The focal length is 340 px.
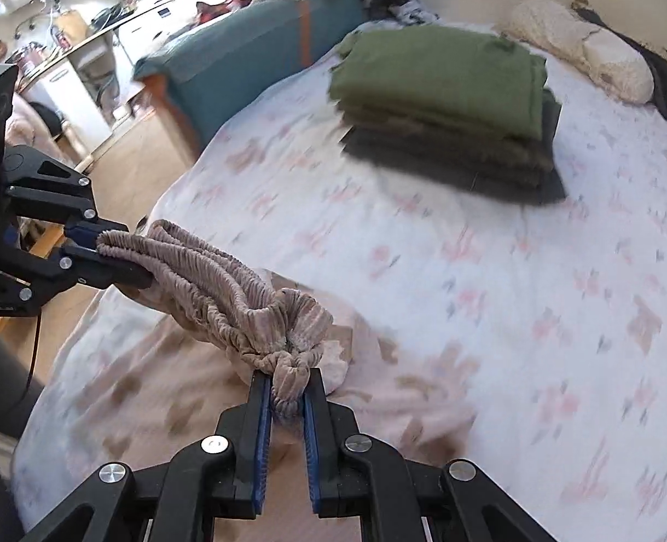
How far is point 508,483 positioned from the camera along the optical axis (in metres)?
0.208

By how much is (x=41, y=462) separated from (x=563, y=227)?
2.270ft

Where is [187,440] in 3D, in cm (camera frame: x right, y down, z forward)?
(-12.8, 15.3, 25.5)

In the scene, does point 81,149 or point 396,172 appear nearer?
point 396,172

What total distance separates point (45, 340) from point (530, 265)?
5.083 ft

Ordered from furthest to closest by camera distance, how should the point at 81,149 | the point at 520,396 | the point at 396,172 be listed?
1. the point at 81,149
2. the point at 396,172
3. the point at 520,396

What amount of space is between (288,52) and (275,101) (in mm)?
183

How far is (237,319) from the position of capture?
0.124 meters

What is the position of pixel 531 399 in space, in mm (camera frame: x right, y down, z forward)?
(180, 108, 247)

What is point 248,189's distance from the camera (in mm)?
476

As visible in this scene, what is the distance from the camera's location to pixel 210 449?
69 mm

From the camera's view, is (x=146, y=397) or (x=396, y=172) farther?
(x=396, y=172)

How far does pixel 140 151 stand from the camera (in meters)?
1.829

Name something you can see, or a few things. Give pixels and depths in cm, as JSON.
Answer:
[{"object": "bed", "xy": [493, 281], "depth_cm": 32.5}]

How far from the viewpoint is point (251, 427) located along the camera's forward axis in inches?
3.16

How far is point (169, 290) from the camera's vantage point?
153mm

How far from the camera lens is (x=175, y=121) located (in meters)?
0.484

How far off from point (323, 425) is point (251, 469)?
23mm
